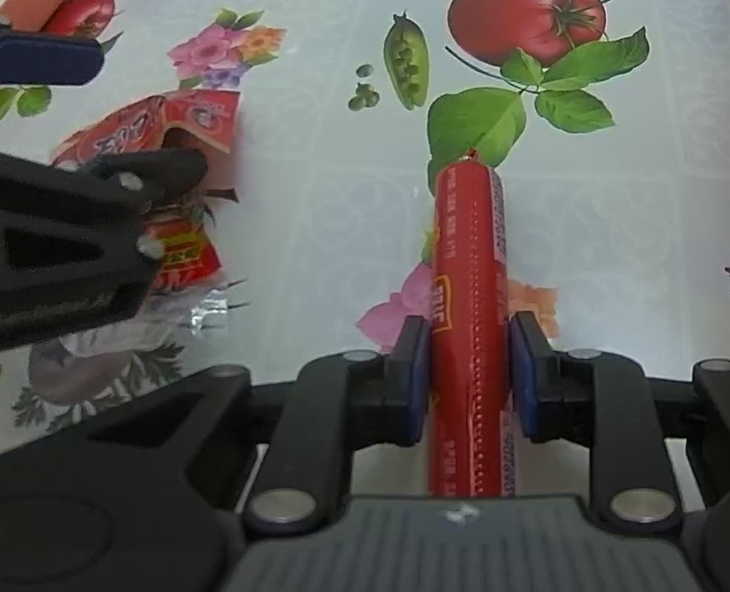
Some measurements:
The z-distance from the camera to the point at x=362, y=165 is 216 millimetres.
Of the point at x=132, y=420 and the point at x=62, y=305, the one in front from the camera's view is the point at x=132, y=420.
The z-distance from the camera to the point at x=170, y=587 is 51 millimetres.
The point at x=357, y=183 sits 212 millimetres from the camera.
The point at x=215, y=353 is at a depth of 193 millimetres.
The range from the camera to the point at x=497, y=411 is 125 millimetres.
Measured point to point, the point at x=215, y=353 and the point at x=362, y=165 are 83 millimetres apart.
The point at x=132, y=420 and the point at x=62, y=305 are 58 millimetres apart.
